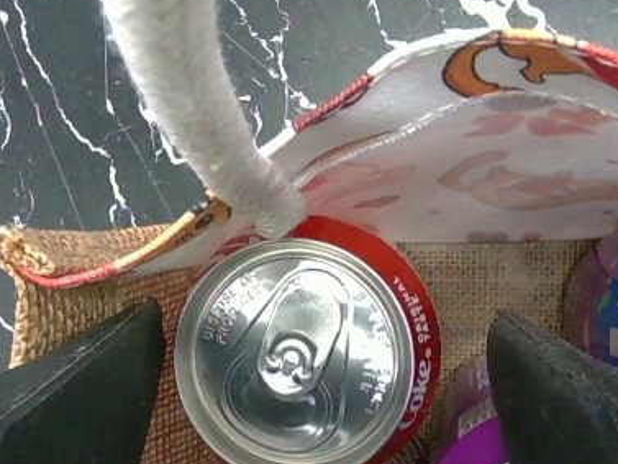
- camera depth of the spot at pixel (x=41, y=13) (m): 0.282
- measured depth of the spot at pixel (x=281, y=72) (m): 0.261
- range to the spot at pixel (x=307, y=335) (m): 0.139
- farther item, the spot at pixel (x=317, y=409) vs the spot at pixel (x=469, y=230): spot at pixel (x=469, y=230)
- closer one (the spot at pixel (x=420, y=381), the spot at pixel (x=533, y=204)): spot at pixel (x=420, y=381)
